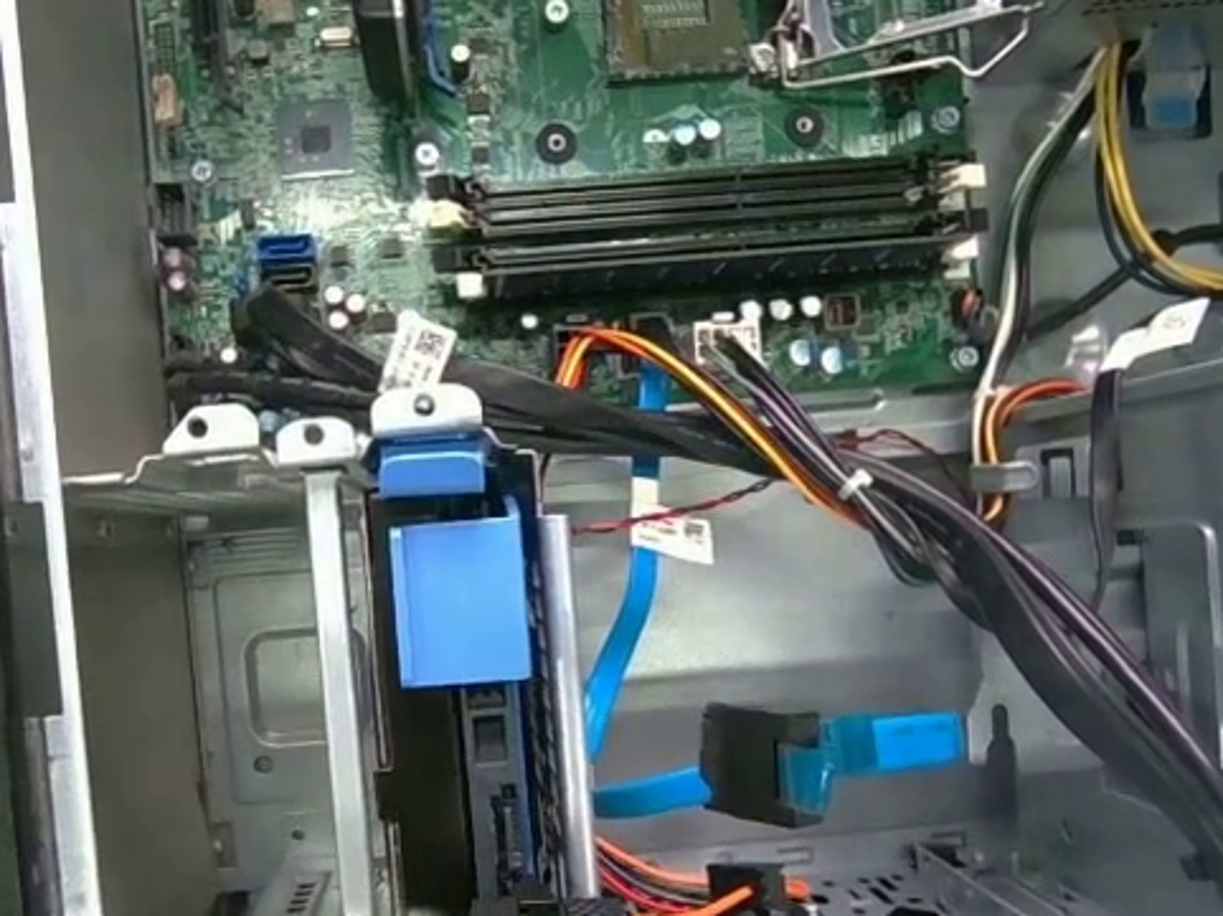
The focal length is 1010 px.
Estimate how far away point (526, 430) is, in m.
0.243
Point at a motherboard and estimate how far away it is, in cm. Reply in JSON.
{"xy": [513, 140], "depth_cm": 29.8}
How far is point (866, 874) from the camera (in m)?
0.311
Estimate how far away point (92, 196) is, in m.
0.233
